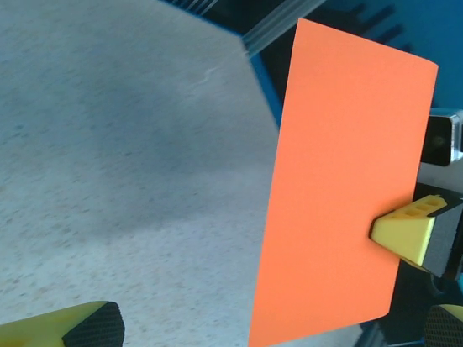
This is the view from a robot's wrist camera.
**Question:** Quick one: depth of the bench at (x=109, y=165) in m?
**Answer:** 0.362

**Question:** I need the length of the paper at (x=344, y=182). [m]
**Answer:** 0.189

